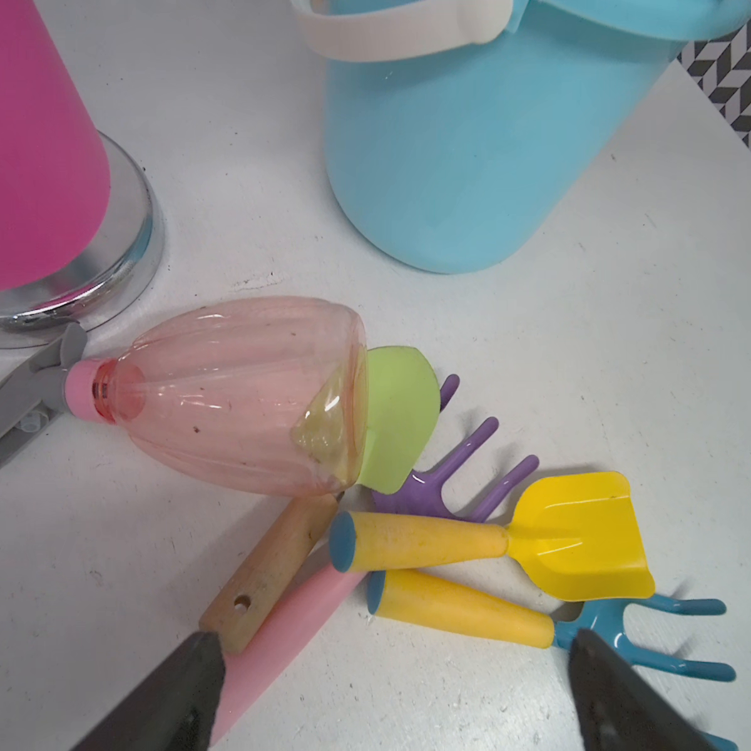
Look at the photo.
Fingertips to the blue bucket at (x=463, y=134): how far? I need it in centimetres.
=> Approximately 20.7 centimetres.
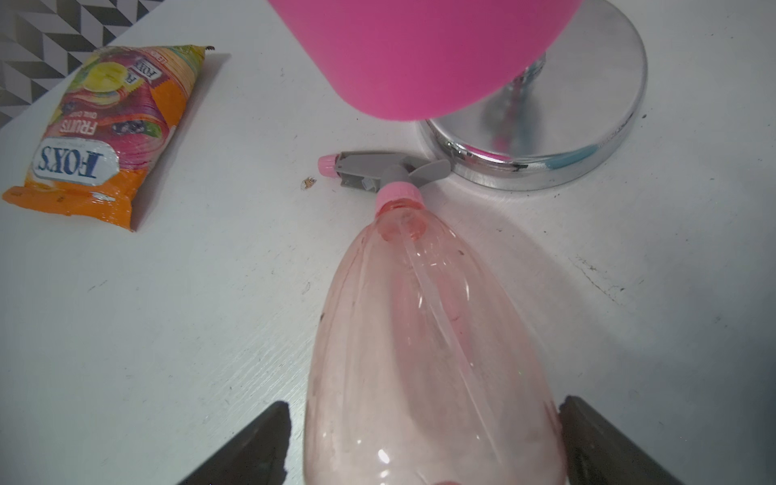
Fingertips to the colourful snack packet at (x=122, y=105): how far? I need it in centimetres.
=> Approximately 30.3 centimetres.
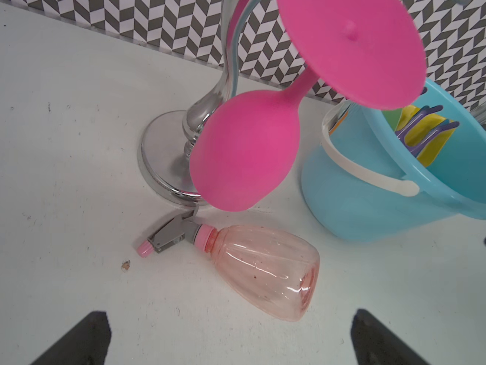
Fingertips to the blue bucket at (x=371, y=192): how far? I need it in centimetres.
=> Approximately 28.2 centimetres.
